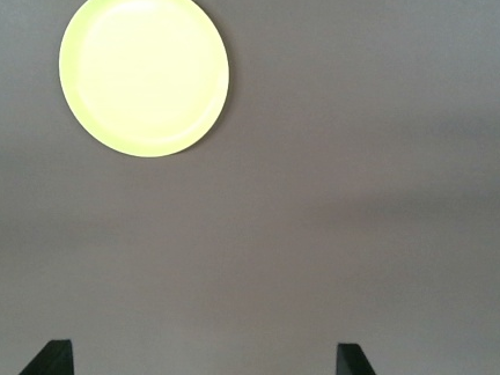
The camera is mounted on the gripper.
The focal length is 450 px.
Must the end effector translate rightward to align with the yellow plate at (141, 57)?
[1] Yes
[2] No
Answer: [2] No
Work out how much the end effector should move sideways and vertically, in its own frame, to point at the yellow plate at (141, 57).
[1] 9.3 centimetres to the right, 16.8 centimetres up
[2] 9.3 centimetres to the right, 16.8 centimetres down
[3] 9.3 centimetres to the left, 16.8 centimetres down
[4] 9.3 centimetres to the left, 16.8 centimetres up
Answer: [4] 9.3 centimetres to the left, 16.8 centimetres up
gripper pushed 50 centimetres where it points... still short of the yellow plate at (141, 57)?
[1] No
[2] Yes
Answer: [1] No
